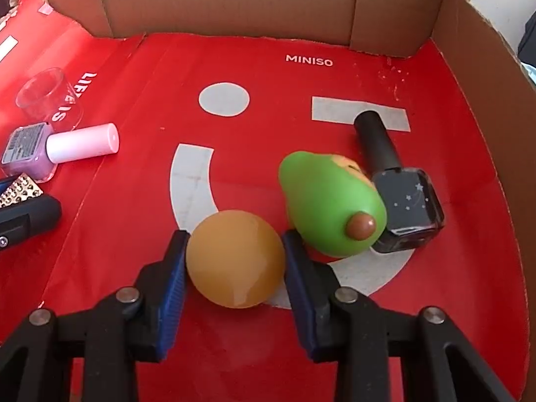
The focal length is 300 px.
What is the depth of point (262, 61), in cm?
21.2
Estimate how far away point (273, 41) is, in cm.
22.7
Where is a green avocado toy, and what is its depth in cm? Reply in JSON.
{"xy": [334, 206], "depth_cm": 9.6}
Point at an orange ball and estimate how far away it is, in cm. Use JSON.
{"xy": [235, 255], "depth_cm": 10.5}
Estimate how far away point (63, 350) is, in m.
0.061
